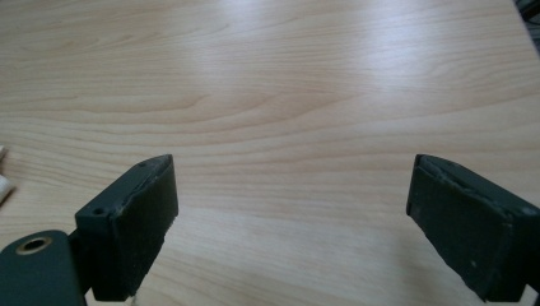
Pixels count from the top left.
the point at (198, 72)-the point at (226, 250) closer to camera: The point at (226, 250)
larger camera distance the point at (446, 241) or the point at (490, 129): The point at (490, 129)
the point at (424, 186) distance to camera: 8.3 cm
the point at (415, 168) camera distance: 8.7 cm
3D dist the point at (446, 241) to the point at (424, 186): 1.6 cm
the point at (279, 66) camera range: 20.1 cm
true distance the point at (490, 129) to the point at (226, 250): 13.8 cm
